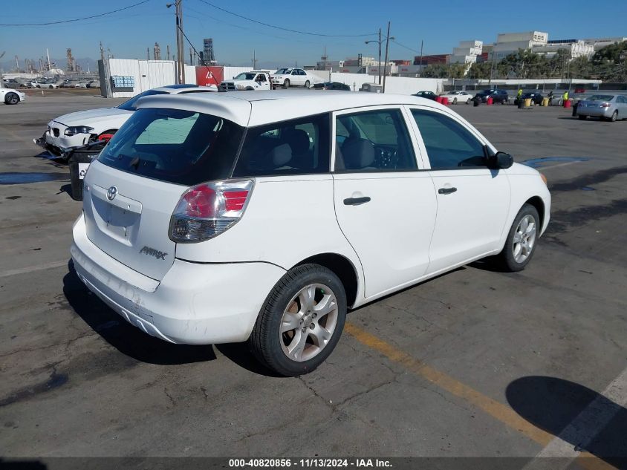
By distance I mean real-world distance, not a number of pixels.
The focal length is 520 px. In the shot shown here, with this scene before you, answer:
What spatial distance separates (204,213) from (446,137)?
2543mm

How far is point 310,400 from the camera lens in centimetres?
321

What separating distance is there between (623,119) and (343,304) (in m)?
34.1

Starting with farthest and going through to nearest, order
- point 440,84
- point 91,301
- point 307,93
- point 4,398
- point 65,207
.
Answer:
point 440,84 > point 65,207 > point 91,301 > point 307,93 > point 4,398

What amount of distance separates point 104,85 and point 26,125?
2920cm

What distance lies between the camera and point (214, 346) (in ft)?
12.6

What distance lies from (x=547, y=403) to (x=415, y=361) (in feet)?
2.89

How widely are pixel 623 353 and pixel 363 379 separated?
6.75 ft

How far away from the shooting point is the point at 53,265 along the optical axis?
5.33 meters

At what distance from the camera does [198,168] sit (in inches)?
119

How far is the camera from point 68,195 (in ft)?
27.5

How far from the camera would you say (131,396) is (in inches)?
126

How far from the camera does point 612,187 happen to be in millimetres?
10535

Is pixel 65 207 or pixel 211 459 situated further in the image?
pixel 65 207

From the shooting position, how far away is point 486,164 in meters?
4.66

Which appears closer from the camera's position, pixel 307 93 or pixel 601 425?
pixel 601 425

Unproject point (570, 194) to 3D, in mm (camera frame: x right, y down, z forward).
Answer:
(4856, -771, 9746)

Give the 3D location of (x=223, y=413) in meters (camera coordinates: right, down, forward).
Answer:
(-0.53, 1.06, 3.06)

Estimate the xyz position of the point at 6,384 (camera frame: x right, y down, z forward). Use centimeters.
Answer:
(-194, 95, 327)

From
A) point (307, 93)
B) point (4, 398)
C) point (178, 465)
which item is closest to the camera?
point (178, 465)

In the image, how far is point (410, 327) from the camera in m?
4.21

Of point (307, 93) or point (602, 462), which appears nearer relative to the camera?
point (602, 462)

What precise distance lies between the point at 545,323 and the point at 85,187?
3.85 metres
